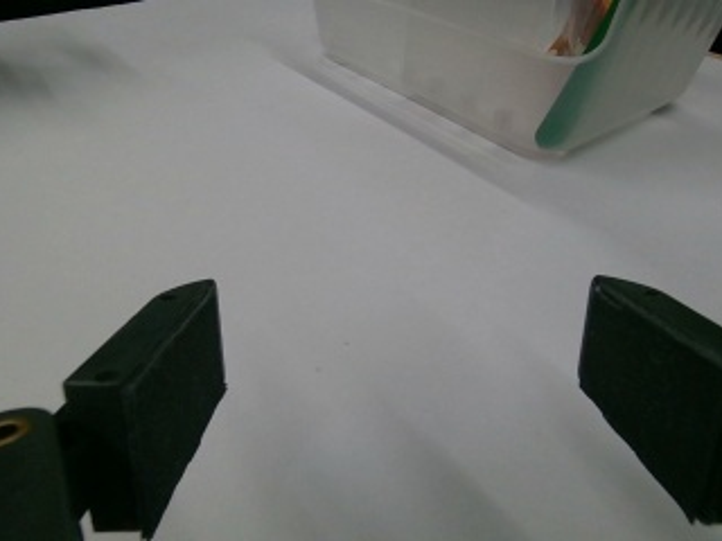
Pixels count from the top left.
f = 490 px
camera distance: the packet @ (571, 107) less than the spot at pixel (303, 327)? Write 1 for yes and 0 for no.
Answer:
0
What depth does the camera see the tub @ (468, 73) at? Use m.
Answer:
The tub @ (468, 73) sits about 0.25 m away.
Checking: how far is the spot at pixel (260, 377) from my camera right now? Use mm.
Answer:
About 153 mm from the camera.
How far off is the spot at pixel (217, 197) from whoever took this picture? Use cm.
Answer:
Looks like 23 cm.
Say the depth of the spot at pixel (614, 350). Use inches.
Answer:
Somewhere near 4 in.
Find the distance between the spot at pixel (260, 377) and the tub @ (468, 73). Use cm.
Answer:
Best guess: 18 cm.
